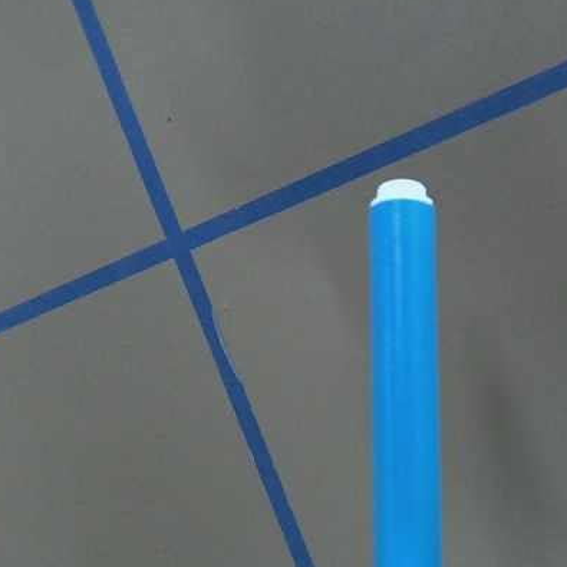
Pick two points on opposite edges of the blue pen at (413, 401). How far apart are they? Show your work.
Actual span ≈ 1.4 cm
Edges: (374, 403), (438, 401)
Span in pixels = √((438 − 374)² + (403 − 401)²) = 64 px
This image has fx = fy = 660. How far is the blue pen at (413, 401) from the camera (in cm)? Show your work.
Distance from the camera = focal length × actual span / span in pixels = 660 × 1.4 / 64 = 14.4 cm
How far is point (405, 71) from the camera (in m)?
0.29
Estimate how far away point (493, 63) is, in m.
0.28
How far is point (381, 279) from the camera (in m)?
0.15
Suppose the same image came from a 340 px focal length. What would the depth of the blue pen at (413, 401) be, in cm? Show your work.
Distance from the camera = focal length × actual span / span in pixels = 340 × 1.4 / 64 = 7.4 cm
